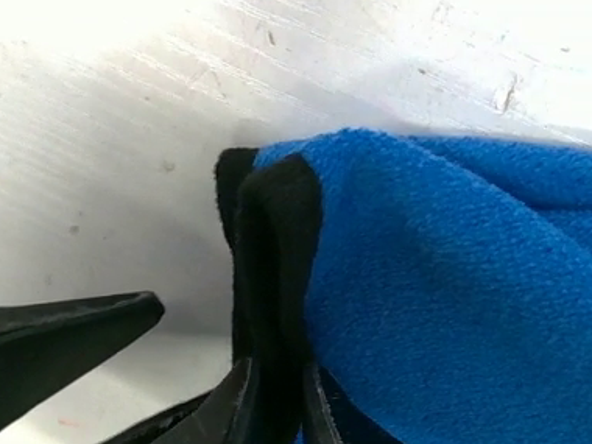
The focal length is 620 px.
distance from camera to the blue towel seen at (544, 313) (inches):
5
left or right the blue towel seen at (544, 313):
right
